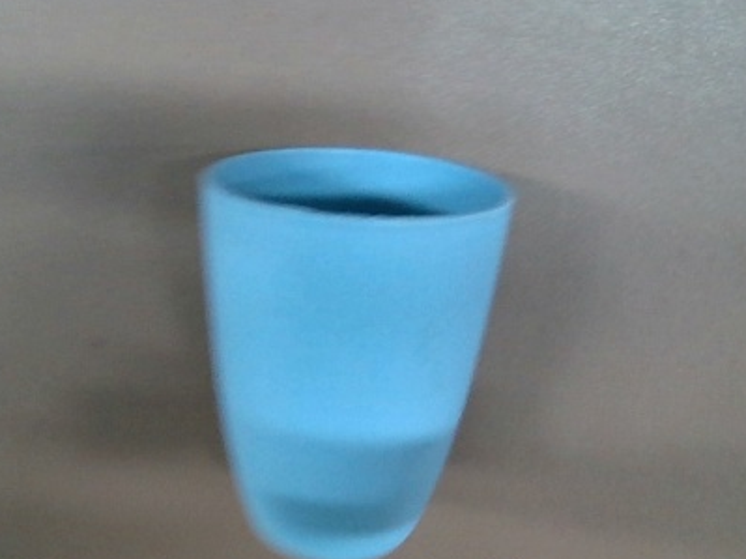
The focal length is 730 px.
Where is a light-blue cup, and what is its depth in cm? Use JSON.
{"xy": [350, 260], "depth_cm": 16.1}
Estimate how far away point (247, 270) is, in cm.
17.1
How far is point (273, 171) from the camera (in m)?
0.209
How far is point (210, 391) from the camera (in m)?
0.241
